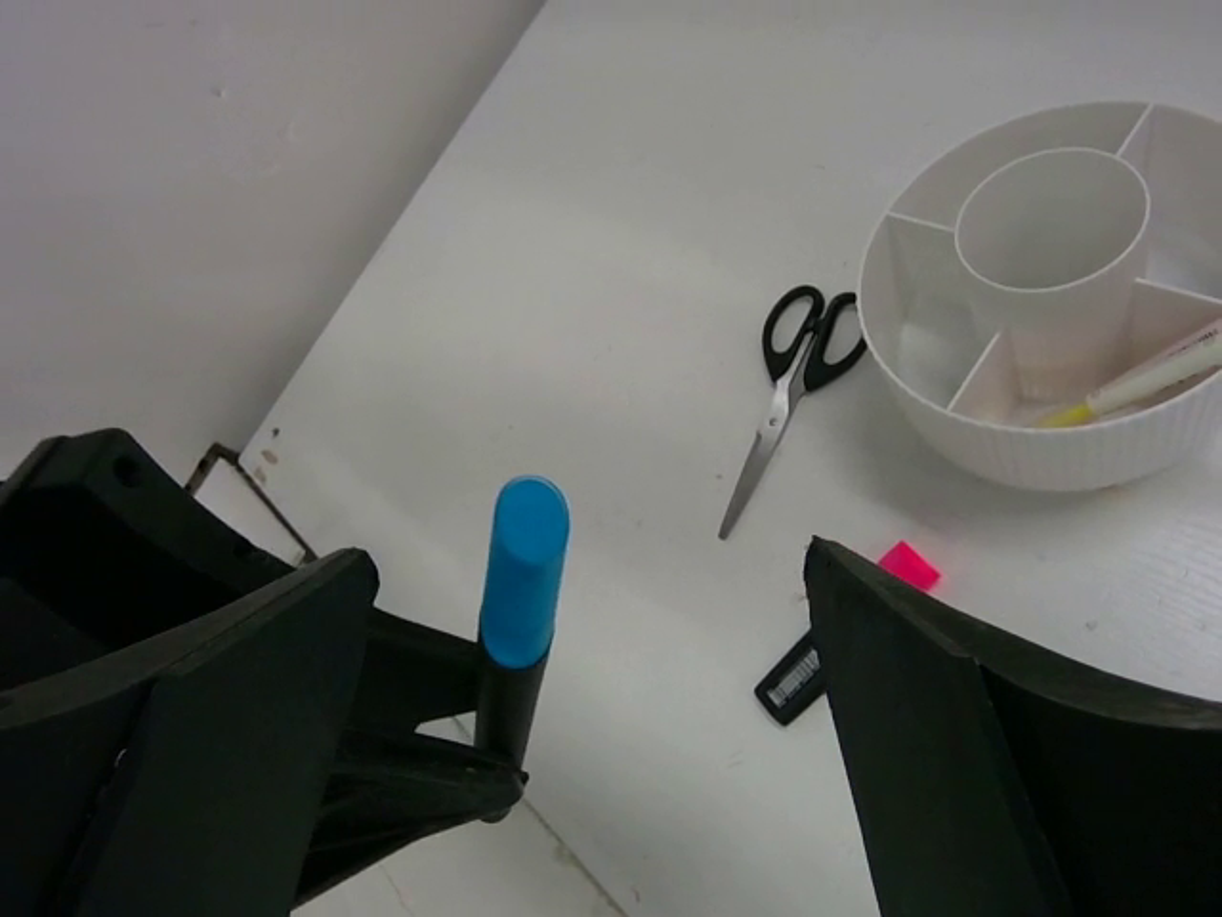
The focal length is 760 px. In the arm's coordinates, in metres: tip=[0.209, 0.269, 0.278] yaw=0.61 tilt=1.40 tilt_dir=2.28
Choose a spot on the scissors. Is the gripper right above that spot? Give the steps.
Scissors: at (799, 367)
Going straight down, the gripper lands at: (891, 735)
Error right in the picture ≈ -0.011 m
Error up in the picture ≈ 0.201 m
Picture right, in the arm's axes = (cos(yaw), sin(yaw)) = (cos(0.61), sin(0.61)) = (0.820, 0.573)
Picture up, in the arm's axes = (-sin(yaw), cos(yaw)) = (-0.573, 0.820)
Move = error right × picture right + error up × picture up = -0.011 × (0.820, 0.573) + 0.201 × (-0.573, 0.820) = (-0.124, 0.159) m
New position = tip + move = (0.209, 0.269) + (-0.124, 0.159) = (0.085, 0.428) m
Distance to move = √((-0.124)² + 0.159²) = 0.202 m
Lined up (within 0.02 m)? 0.202 ≥ 0.02, so no
